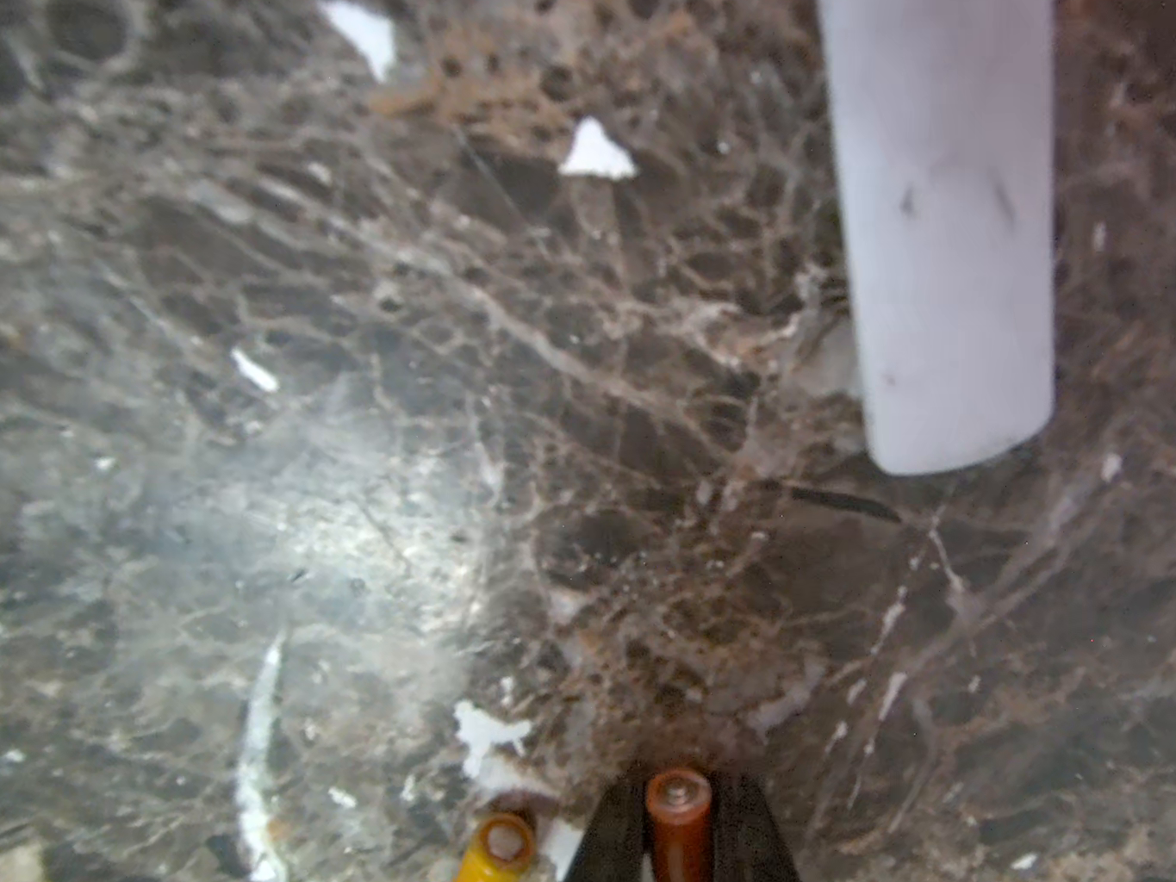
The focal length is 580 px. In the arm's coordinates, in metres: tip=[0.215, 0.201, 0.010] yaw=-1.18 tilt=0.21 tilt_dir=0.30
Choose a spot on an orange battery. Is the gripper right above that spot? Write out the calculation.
Orange battery: at (501, 847)
Spot straight below the gripper: (669, 812)
Gap right in the image ≈ -0.026 m
Gap up in the image ≈ -0.003 m
Image right, in the arm's axes = (cos(yaw), sin(yaw)) = (cos(-1.18), sin(-1.18)) = (0.381, -0.925)
Image up, in the arm's axes = (-sin(yaw), cos(yaw)) = (0.925, 0.381)
Move = gap right × image right + gap up × image up = -0.026 × (0.381, -0.925) + (-0.003) × (0.925, 0.381) = (-0.013, 0.023) m
New position = tip + move = (0.215, 0.201) + (-0.013, 0.023) = (0.202, 0.224) m
Distance to move = √((-0.013)² + 0.023²) = 0.026 m
Lined up (within 0.02 m)? 0.026 ≥ 0.02, so no
